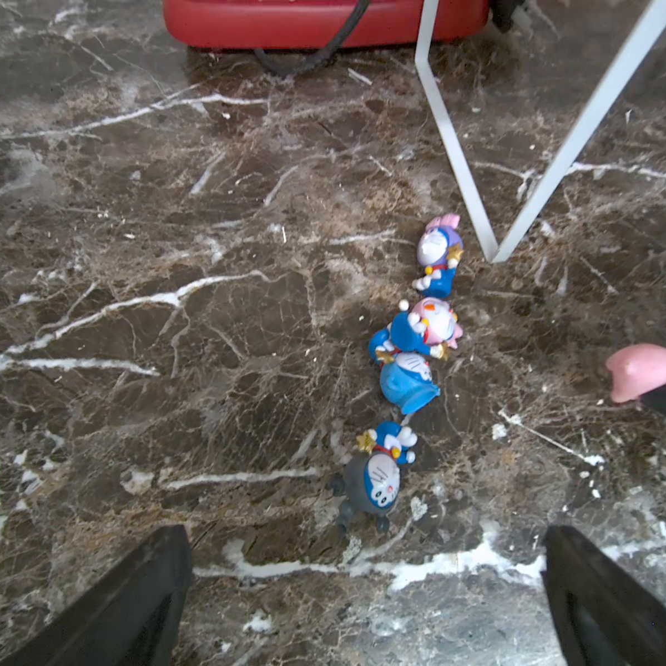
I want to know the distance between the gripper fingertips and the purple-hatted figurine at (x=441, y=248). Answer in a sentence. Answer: The Euclidean distance from the gripper fingertips to the purple-hatted figurine at (x=441, y=248) is 0.176 meters.
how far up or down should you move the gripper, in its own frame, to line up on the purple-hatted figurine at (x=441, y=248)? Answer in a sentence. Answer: The up/down move of the end effector in its own frame that lines it up with the purple-hatted figurine at (x=441, y=248) is 0.027 meters up.
